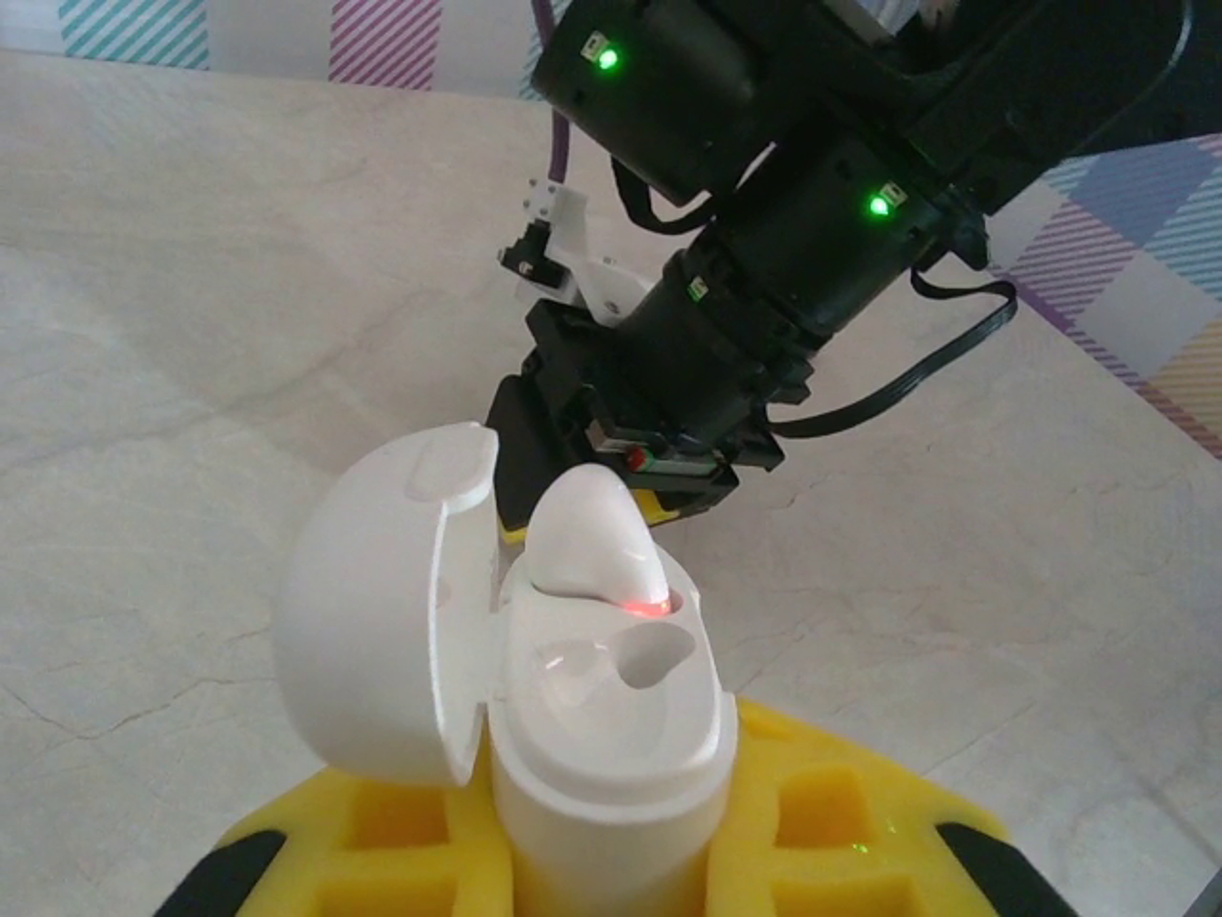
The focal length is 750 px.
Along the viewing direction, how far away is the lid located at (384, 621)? 5.6 cm
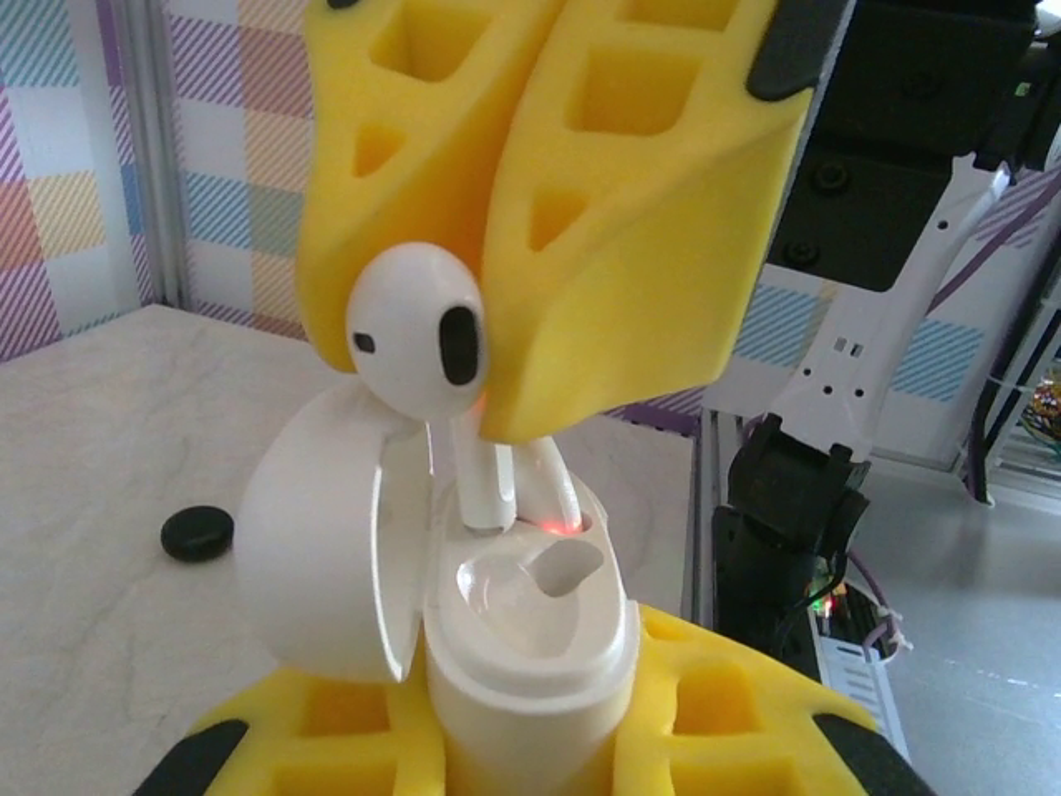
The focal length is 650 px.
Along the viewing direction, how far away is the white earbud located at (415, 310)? 5.1 cm
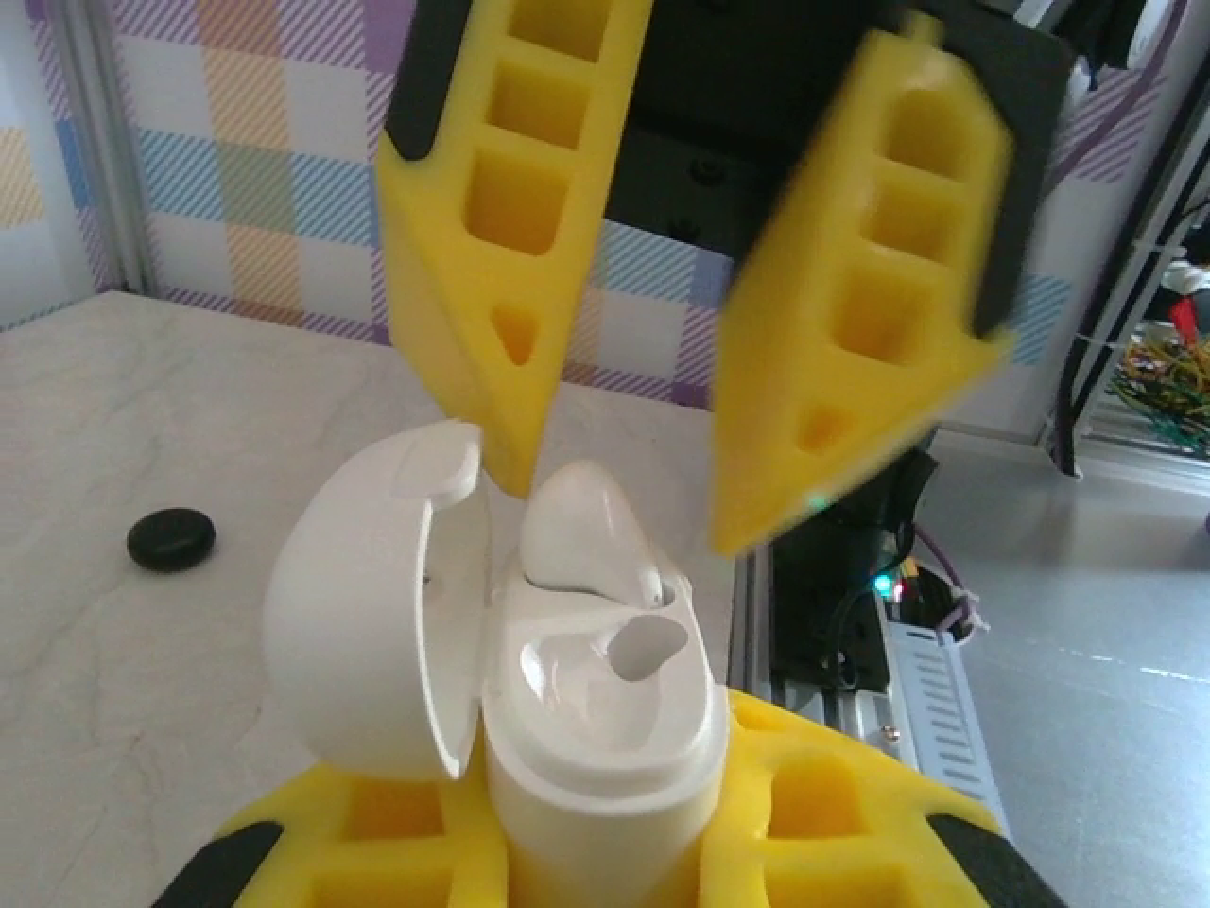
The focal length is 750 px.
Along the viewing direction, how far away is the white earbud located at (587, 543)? 7.7 cm
